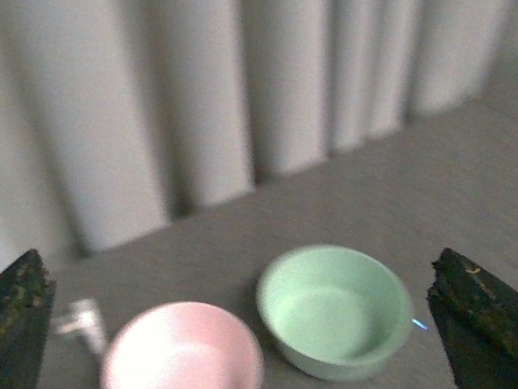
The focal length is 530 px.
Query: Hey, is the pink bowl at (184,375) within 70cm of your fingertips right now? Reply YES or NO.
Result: YES
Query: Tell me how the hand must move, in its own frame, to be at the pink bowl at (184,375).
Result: 0.8cm left, 31.8cm down and 21.0cm forward
